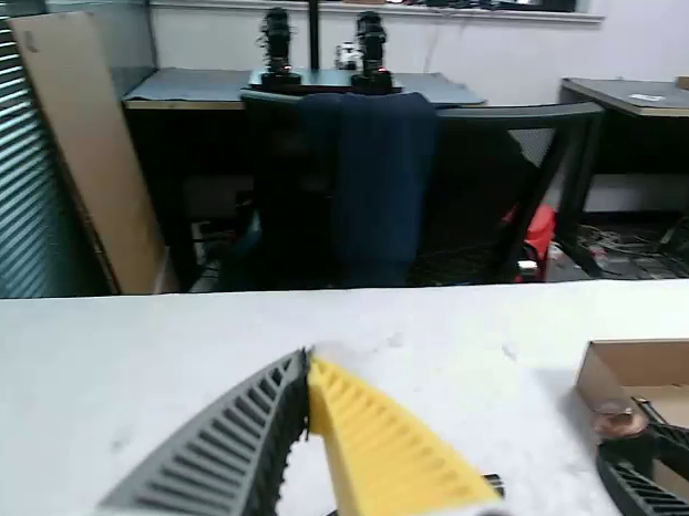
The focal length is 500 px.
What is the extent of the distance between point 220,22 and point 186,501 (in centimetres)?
185.3

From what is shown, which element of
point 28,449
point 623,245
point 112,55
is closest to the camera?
point 28,449

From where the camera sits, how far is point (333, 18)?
1.705 meters

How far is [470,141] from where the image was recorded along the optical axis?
696 mm

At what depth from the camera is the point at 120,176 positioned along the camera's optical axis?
1210mm

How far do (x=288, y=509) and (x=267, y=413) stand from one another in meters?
0.253

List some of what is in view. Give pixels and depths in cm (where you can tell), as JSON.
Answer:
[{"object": "black chair", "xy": [542, 162]}, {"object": "desk", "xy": [199, 86], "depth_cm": 149.7}, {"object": "tall brown board", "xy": [89, 162], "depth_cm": 104.5}, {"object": "dark blue jacket", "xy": [376, 184], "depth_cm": 62.3}]

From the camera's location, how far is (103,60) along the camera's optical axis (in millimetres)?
1165

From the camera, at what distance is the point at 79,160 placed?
99.9cm

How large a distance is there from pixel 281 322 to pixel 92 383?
164 millimetres

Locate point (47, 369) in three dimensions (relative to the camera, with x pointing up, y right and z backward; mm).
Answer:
(-94, -252, -424)

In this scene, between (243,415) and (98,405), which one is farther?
(98,405)

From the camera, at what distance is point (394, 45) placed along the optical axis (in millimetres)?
1864

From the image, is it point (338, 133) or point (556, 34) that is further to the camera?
point (556, 34)

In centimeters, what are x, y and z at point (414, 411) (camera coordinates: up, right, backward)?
(-11.6, 5.3, -37.8)

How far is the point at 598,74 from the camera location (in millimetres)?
2003

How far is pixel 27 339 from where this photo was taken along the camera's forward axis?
1.497 ft

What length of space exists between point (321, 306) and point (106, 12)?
46.58 inches
